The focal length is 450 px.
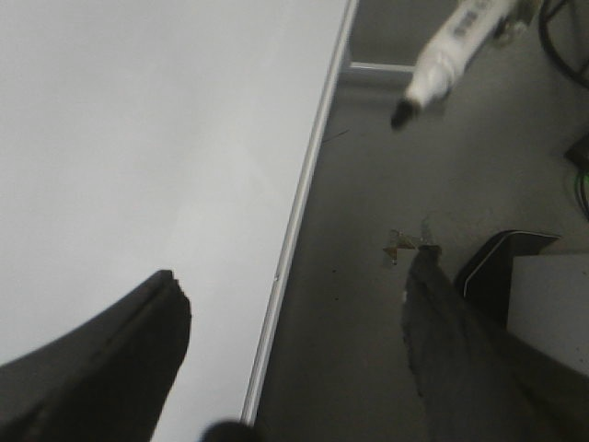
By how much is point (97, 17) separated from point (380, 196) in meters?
0.913

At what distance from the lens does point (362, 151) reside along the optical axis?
1.215 meters

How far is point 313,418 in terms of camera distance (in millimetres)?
1038

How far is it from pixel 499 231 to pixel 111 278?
95.8 cm

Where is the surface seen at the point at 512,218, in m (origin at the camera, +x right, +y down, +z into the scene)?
(0.514, 0.043, 1.077)

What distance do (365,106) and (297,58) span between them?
802mm

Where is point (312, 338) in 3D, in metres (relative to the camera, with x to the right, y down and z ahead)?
(0.041, 0.333, 1.094)

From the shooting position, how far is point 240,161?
430 mm

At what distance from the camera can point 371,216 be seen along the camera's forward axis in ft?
3.787

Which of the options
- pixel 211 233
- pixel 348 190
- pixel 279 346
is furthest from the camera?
pixel 348 190

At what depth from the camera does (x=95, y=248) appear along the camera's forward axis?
0.337 metres

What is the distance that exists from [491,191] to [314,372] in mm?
613

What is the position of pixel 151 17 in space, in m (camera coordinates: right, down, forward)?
(-0.117, -0.148, 0.369)

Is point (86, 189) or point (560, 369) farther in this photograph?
point (86, 189)

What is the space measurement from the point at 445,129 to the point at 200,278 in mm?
959

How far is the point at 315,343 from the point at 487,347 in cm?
105.7

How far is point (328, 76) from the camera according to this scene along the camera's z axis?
1.686 feet

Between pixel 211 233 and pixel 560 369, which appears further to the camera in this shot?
pixel 211 233

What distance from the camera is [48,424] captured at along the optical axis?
0.209 ft

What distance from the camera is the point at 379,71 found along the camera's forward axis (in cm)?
117.6

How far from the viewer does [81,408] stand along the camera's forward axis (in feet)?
0.236

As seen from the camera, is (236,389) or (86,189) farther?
(236,389)

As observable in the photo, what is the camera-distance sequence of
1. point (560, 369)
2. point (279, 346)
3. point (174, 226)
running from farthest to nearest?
point (279, 346) > point (174, 226) > point (560, 369)
